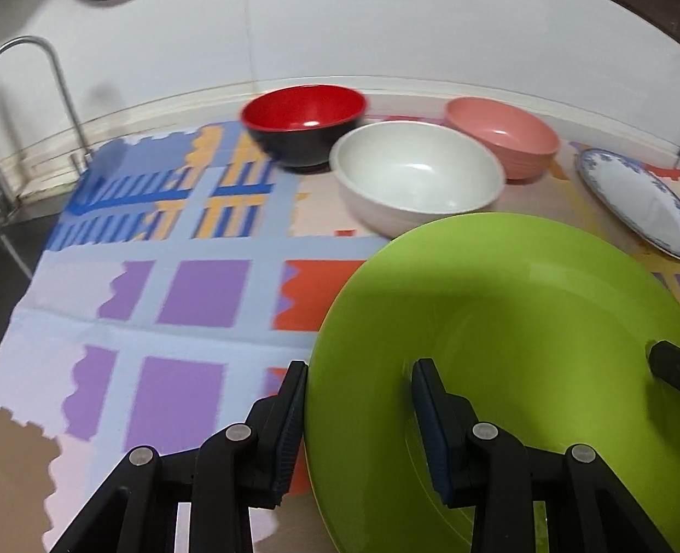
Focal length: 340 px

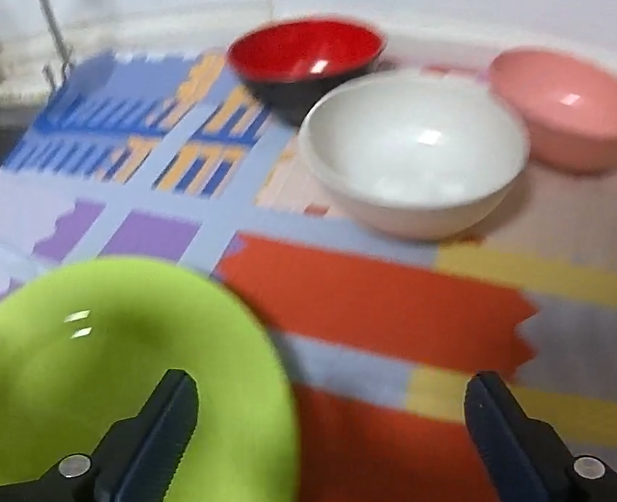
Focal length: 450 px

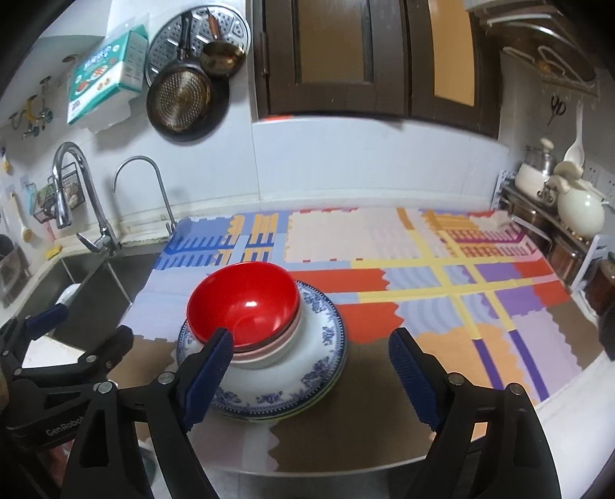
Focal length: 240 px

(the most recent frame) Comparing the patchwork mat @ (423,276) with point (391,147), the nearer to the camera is the patchwork mat @ (423,276).
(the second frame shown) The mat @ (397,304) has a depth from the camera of 9.1 inches.
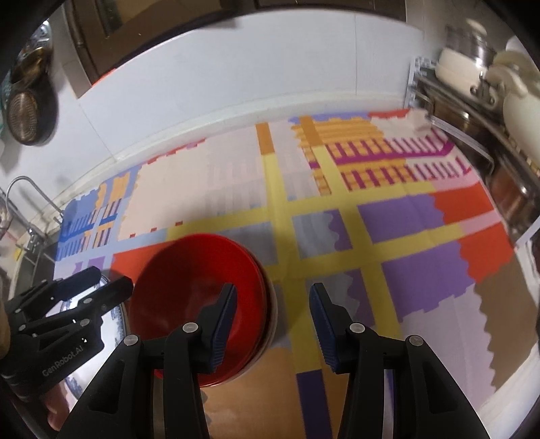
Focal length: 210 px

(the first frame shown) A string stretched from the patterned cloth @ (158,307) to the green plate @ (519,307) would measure 9.1 inches.
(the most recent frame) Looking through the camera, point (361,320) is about 7.1 inches away.
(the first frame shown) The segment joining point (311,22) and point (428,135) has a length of 8.0 inches.
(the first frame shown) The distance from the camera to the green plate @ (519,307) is 5.7 inches.
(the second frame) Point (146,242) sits 11.1 inches from the camera.
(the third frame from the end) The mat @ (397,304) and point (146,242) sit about 6.5 inches from each other.
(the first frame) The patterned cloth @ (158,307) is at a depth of 8.6 inches.
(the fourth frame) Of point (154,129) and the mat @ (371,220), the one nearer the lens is the mat @ (371,220).
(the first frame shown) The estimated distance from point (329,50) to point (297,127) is 4.4 inches.
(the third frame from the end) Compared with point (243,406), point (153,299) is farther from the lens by 1.7 inches.
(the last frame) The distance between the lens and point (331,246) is 9.1 inches.
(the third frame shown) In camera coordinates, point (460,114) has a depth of 19.3 inches.
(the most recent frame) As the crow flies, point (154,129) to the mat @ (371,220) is 17.5 inches.
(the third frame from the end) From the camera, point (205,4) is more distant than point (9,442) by 9.4 inches.
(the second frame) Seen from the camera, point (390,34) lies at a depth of 14.9 inches.
